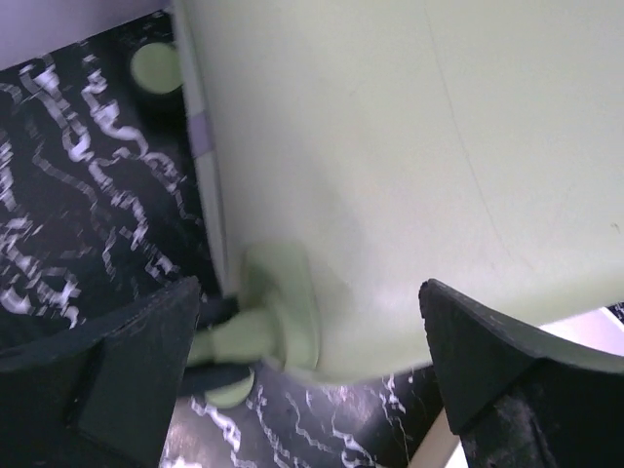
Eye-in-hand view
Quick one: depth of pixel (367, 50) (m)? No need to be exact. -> Approximately 0.22 m.
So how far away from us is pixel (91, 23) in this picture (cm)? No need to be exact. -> Approximately 38 cm.
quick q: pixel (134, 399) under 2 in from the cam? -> Nope.
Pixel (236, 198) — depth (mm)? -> Approximately 218 mm.
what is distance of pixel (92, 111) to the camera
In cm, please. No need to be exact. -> Approximately 38 cm.
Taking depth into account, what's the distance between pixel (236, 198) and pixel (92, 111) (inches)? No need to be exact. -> Approximately 10 in.
